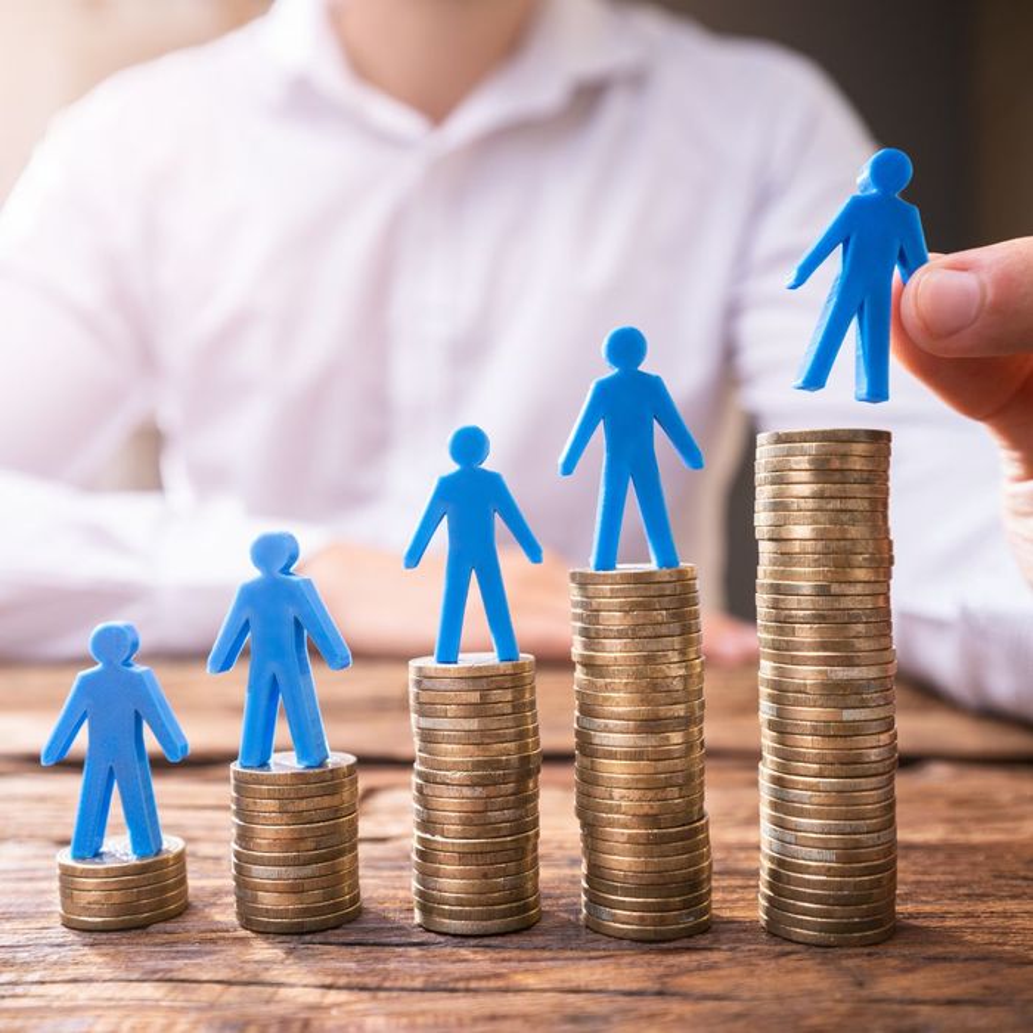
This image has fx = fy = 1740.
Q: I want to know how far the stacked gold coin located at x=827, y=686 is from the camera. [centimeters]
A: roughly 30.1 cm
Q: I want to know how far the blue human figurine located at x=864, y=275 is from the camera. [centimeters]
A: roughly 30.9 cm
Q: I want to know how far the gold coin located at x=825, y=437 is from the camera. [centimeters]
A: roughly 30.0 cm
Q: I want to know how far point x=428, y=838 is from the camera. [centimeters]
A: roughly 31.3 cm
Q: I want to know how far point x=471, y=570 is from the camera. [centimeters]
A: roughly 32.3 cm
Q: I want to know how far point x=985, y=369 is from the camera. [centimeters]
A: roughly 36.4 cm
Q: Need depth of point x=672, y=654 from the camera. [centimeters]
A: roughly 30.7 cm
